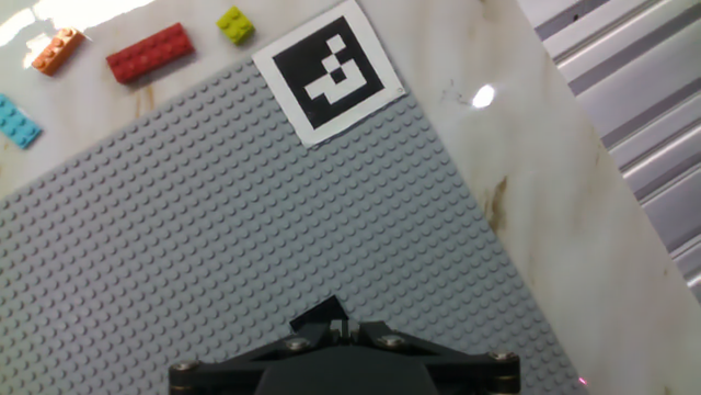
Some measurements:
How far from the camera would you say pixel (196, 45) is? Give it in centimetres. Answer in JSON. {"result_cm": 29.9}
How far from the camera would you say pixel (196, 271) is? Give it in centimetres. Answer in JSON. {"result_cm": 29.9}
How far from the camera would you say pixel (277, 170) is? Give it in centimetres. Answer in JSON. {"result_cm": 30.1}
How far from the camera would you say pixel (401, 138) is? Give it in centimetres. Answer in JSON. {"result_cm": 30.3}
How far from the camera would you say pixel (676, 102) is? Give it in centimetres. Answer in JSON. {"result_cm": 31.2}
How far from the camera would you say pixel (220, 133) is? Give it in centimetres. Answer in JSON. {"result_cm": 29.9}
